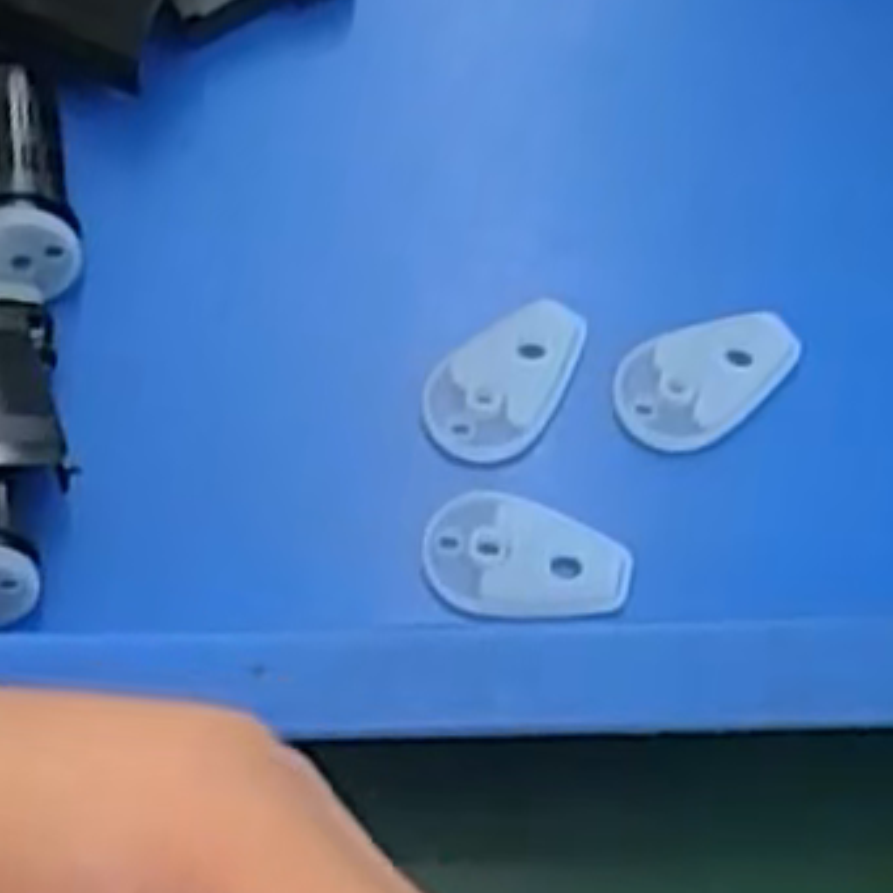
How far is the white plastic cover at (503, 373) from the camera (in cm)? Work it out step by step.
Endpoints: (564, 304), (448, 458)
Physical size ≈ 3.5 cm
Apparent size = sqrt((564 - 448)^2 + (458 - 304)^2) = 193 px
Focal length ≈ 1660 px
Distance from the camera = focal length * physical size / apparent size = 1660 * 3.5 / 193 = 30.1 cm
